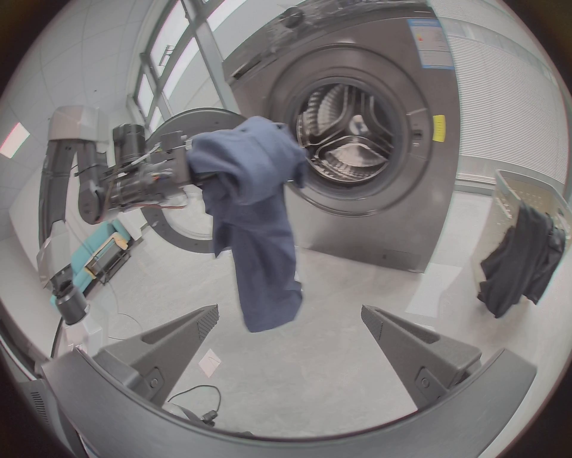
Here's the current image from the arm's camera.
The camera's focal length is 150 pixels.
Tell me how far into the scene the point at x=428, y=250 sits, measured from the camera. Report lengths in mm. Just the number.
366
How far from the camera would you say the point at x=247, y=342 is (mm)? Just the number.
467
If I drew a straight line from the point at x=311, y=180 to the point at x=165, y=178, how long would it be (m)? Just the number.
0.404
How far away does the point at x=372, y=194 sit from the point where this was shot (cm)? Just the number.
38.1
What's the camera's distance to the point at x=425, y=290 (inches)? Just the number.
15.5
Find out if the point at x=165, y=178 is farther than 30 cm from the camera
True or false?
false
